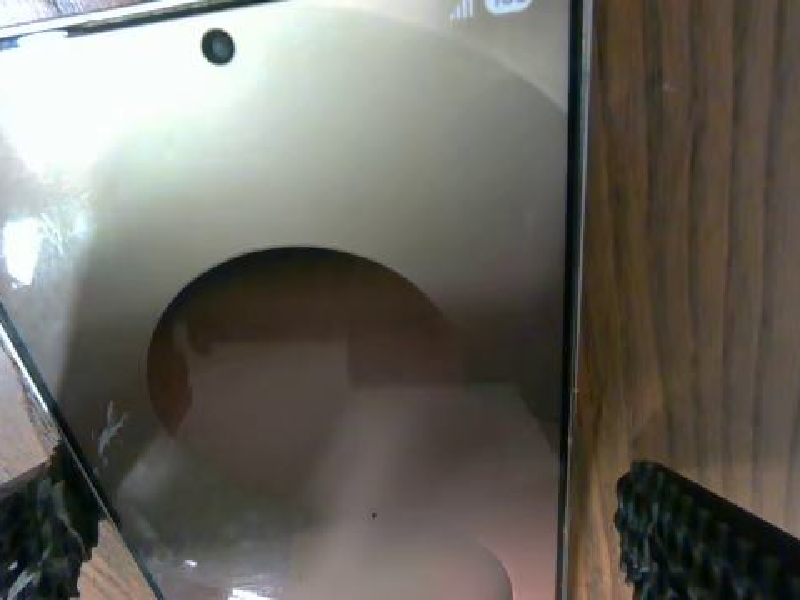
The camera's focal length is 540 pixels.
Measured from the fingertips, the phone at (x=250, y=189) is 0.057m away.
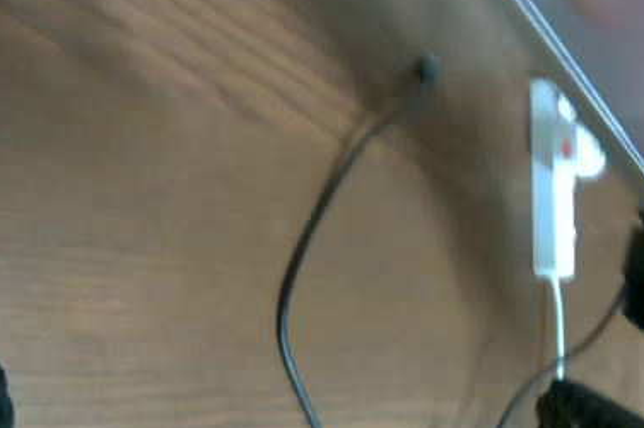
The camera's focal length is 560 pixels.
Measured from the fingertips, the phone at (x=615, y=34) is 0.145m away.
